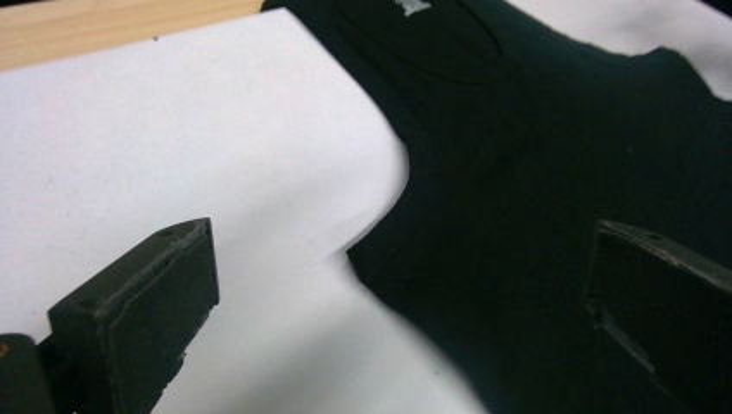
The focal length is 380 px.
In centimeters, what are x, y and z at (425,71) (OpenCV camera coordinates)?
(4.2, -9.7, 26.6)

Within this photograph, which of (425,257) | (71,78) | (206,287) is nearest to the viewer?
(206,287)

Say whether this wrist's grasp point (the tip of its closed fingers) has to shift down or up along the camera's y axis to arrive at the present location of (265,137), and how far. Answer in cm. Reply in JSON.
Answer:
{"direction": "up", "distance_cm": 4.6}

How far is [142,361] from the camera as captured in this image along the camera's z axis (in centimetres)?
6.3

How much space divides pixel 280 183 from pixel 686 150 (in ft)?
0.973

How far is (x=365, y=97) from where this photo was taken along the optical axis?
0.242 meters

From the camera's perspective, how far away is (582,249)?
205mm

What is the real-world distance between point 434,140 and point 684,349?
17.5cm

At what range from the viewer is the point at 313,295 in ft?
0.536

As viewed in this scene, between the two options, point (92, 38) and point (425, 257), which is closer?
point (425, 257)

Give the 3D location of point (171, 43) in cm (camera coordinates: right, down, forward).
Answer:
(-12.2, -10.3, 23.4)

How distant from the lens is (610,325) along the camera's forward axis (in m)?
0.081

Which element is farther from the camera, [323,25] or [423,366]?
[323,25]

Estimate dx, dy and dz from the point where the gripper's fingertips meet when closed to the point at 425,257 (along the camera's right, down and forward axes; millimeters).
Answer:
(19, 17, 68)

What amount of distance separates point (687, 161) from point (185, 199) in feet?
1.098

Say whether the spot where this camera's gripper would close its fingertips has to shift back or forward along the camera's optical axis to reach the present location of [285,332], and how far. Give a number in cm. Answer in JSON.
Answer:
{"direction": "forward", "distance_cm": 3.9}

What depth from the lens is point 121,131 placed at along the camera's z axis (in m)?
0.190

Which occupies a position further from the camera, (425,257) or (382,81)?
(382,81)

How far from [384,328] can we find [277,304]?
47 millimetres

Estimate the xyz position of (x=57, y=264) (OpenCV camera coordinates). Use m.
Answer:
(-0.124, 0.023, 0.149)

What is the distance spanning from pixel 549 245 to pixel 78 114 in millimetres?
256

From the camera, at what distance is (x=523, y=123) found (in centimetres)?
25.7

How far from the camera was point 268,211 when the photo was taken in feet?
0.597

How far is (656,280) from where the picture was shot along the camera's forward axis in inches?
2.78

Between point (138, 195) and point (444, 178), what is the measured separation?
0.509 feet

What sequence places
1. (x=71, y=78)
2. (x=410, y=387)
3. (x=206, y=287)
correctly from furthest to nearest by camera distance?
1. (x=71, y=78)
2. (x=410, y=387)
3. (x=206, y=287)

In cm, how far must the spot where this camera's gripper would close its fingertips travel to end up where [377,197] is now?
8.7
